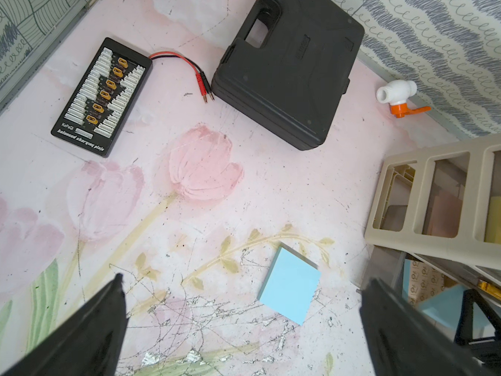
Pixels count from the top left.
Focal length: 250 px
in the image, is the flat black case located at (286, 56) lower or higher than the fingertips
higher

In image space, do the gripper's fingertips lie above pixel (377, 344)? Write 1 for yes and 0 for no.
1

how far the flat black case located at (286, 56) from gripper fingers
33.7 cm

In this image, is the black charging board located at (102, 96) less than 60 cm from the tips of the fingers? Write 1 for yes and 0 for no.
1

